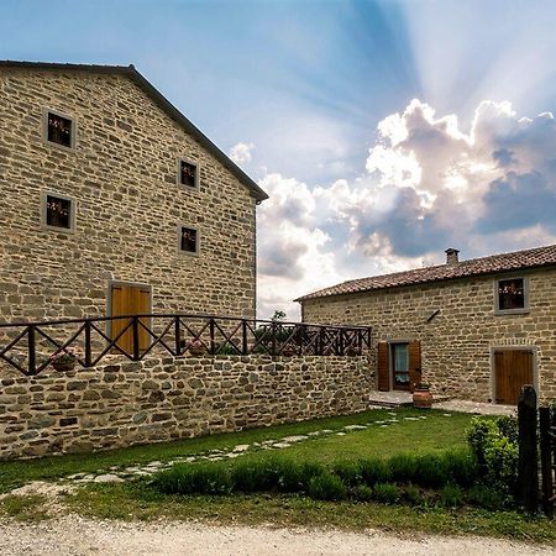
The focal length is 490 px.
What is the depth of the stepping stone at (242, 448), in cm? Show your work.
Edges: (233, 449), (249, 447)
Physical size ≈ 28.5 cm
Size in pixels = √((249 - 233)² + (449 - 447)²) = 16 px
Distance = focal length × physical size / size in pixels = 490 × 28.5 / 16 = 872.8 cm
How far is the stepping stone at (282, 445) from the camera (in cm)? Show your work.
Edges: (273, 445), (290, 445)
Physical size ≈ 31.1 cm
Size in pixels = 290 - 273 = 17 px
Distance = focal length × physical size / size in pixels = 490 × 31.1 / 17 = 896.4 cm
